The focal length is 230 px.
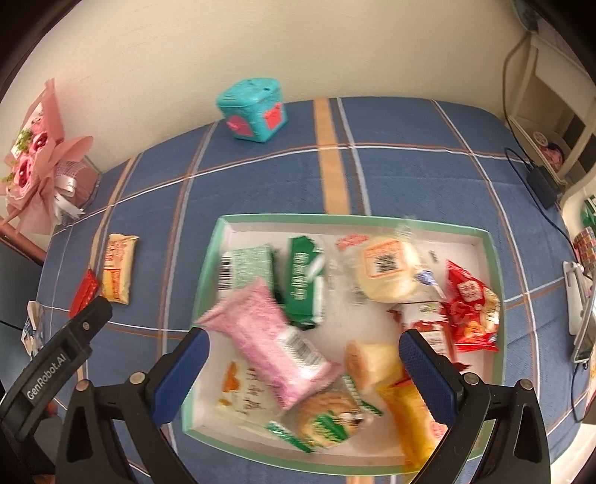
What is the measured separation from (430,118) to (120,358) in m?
0.605

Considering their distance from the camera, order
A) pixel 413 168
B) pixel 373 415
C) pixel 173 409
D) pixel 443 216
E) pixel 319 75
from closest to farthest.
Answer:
pixel 173 409, pixel 373 415, pixel 443 216, pixel 413 168, pixel 319 75

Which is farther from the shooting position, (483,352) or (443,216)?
(443,216)

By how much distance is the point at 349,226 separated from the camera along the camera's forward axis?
0.219 meters

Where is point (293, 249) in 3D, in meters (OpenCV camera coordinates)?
(-0.007, -0.010, 0.189)

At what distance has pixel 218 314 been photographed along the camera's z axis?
15.7 cm

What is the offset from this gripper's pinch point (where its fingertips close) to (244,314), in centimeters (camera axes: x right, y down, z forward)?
(-4.1, 0.0, 2.5)

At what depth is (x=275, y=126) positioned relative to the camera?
306 millimetres

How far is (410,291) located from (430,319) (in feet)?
0.096

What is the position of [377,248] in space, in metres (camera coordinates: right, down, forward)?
(0.058, -0.010, 0.169)

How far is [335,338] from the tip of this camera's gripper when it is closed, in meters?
0.078

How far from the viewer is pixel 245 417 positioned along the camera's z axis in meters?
0.167

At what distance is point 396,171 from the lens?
0.251m

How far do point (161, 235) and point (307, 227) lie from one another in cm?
20.3

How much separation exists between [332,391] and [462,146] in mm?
378

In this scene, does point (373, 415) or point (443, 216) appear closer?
point (373, 415)

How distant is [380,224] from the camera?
0.688 feet

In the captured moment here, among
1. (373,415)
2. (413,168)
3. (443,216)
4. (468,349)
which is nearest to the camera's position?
(468,349)

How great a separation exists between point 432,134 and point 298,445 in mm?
428

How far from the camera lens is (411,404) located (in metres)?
0.131

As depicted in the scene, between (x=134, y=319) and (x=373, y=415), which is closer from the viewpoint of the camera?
(x=373, y=415)

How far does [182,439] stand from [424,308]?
28.3 centimetres

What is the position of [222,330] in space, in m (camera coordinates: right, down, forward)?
(-0.056, 0.048, 0.150)

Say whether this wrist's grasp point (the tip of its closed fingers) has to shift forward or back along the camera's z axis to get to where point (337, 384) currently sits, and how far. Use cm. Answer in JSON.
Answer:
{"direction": "forward", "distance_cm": 2.8}

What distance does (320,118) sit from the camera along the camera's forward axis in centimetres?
31.4

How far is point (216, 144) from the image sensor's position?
328 mm

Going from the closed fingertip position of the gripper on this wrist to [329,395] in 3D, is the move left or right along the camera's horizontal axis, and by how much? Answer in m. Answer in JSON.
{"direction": "right", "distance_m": 0.020}
